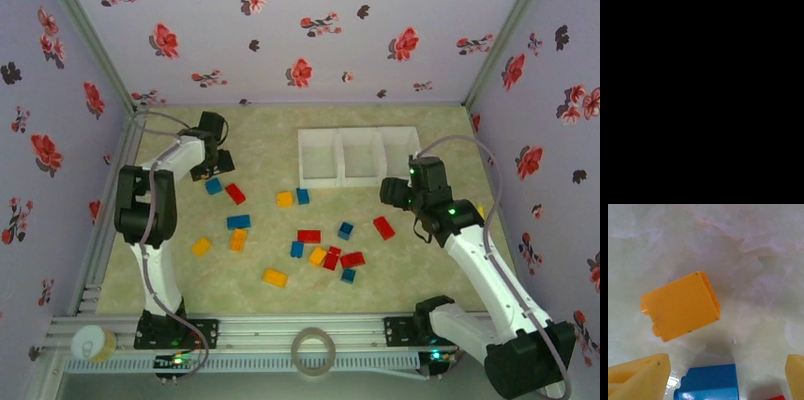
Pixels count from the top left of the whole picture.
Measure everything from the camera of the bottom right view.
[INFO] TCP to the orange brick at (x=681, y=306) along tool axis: 2.0 centimetres.
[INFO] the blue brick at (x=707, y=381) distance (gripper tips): 3.1 centimetres.
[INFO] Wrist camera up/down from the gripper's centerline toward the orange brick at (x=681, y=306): Up.
